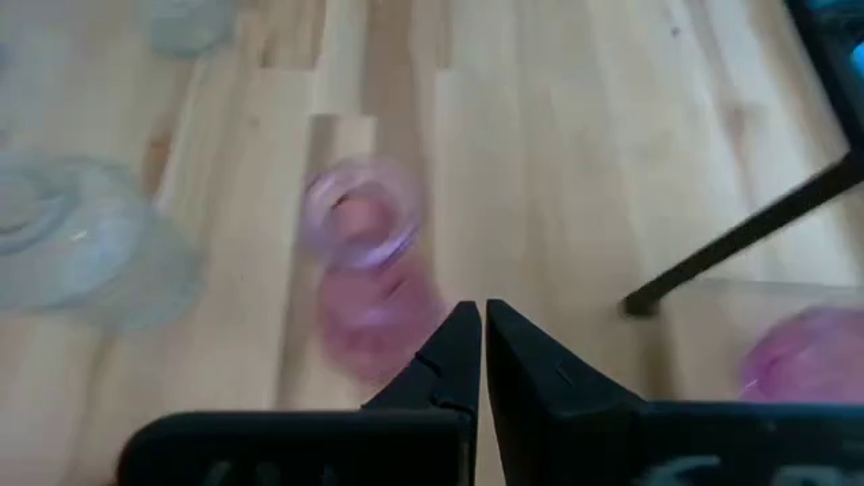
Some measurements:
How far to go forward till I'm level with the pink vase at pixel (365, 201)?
0.029 meters
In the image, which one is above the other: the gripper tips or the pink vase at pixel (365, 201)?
the pink vase at pixel (365, 201)
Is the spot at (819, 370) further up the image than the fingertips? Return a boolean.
false
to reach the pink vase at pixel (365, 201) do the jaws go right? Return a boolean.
false
